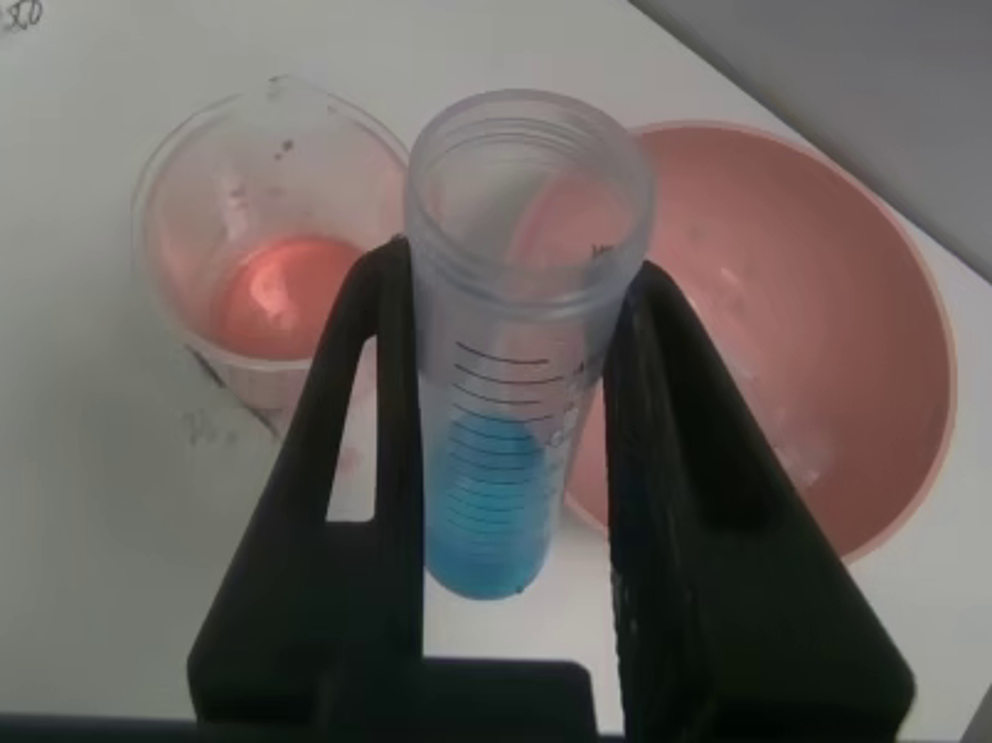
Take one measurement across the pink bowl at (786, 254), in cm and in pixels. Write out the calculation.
Actual span ≈ 13.6 cm
Edges: (701, 123), (929, 485)
Span in pixels = √((929 - 701)² + (485 - 123)²) = 428 px
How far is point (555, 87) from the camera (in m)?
0.354
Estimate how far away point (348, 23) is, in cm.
35.2
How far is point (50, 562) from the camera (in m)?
0.279
